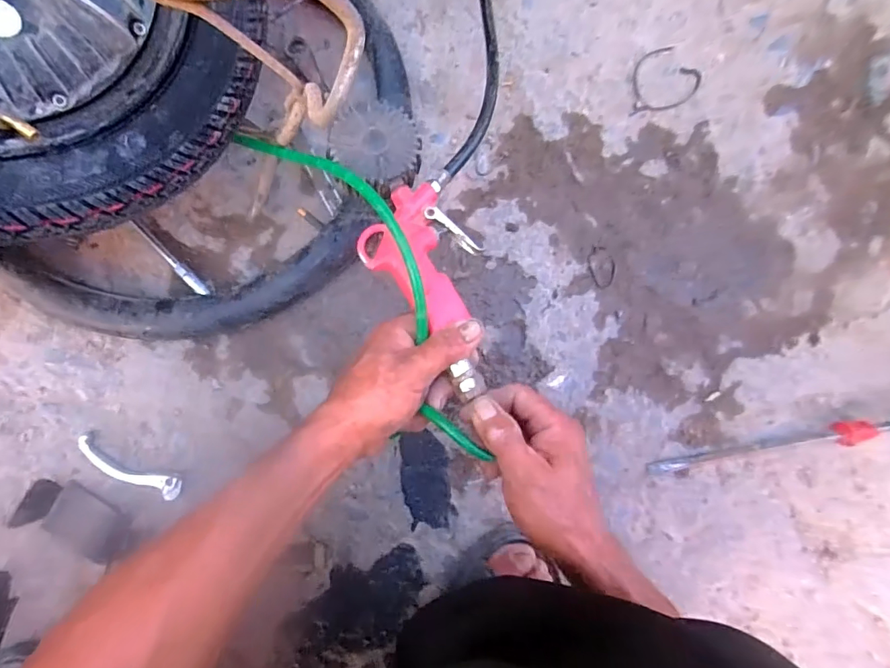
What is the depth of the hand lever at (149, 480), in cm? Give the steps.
Endpoints: (77, 444), (180, 494)
True size ≈ 11.7 cm
Size in pixels = √((180 - 77)² + (494 - 444)²) = 114 px
Focal length ≈ 460 px
Depth = focal length · true size / size in pixels = 460 · 11.7 / 114 = 47.2 cm
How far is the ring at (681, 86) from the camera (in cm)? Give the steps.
Endpoints: (630, 79), (702, 79)
True size ≈ 7.6 cm
Size in pixels = 702 - 630 = 72 px
Depth = focal length · true size / size in pixels = 460 · 7.6 / 72 = 48.6 cm
